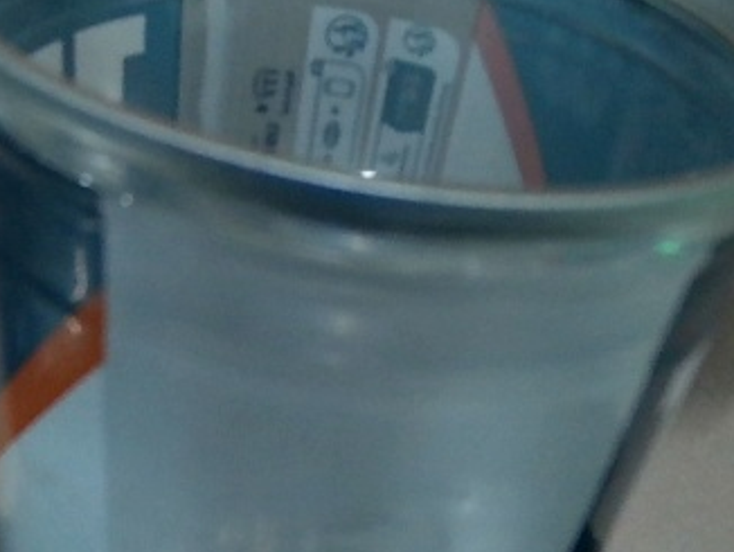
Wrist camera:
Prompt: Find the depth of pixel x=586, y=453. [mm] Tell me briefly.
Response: Looking through the camera, pixel x=586, y=453 is about 125 mm away.

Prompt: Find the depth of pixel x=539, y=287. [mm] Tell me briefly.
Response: Looking through the camera, pixel x=539, y=287 is about 110 mm away.

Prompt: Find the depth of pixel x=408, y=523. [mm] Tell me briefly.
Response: Looking through the camera, pixel x=408, y=523 is about 107 mm away.

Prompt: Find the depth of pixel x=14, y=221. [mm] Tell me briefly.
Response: Looking through the camera, pixel x=14, y=221 is about 108 mm away.

